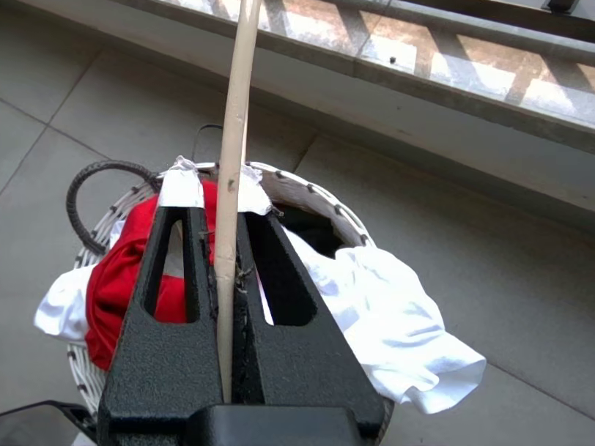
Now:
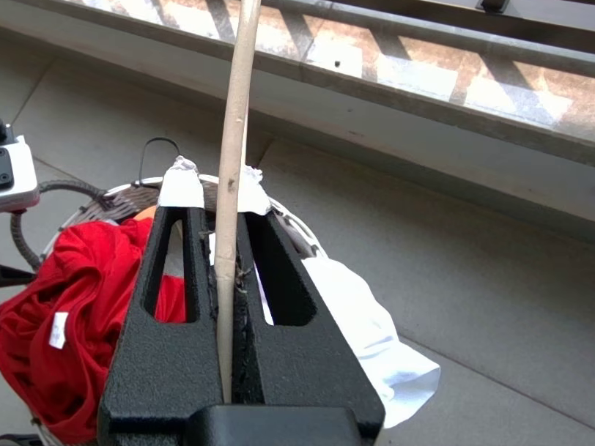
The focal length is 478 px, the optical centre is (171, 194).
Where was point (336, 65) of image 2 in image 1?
[391, 61]
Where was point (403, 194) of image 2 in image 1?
[448, 195]
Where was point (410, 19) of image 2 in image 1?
[471, 18]
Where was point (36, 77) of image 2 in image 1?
[84, 64]
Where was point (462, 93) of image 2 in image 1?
[521, 94]
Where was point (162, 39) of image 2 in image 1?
[215, 30]
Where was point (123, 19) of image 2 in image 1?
[178, 9]
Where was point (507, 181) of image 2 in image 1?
[560, 187]
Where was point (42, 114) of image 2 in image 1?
[88, 101]
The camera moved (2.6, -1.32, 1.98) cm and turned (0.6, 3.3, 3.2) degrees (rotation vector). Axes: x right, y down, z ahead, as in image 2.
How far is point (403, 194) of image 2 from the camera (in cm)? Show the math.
Match in image 1: (448, 195)
Lens distortion: small
Without the rotation = (448, 195) rotated by (-0.6, -3.3, -3.2) degrees = (412, 186)
Parallax in x = 412 − 403 = 9 px, too small to triangulate
Depth by eye ≈ 74.9 cm
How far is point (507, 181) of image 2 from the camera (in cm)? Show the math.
Match in image 1: (560, 187)
Lens distortion: small
Without the rotation = (560, 187) rotated by (-0.6, -3.3, -3.2) degrees = (515, 172)
Parallax in y = 172 − 181 = -9 px, too small to triangulate
Depth by eye ≈ 59.2 cm
